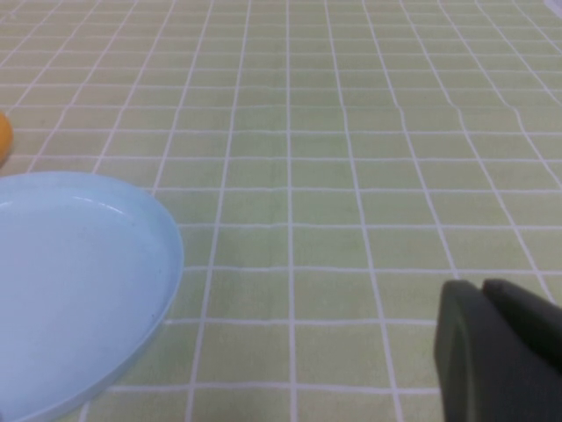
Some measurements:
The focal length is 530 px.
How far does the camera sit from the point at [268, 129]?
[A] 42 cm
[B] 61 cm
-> A
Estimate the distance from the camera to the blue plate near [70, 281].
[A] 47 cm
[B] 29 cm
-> B
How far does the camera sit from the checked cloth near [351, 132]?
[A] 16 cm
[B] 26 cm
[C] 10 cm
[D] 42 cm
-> D
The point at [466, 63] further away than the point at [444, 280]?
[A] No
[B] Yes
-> B
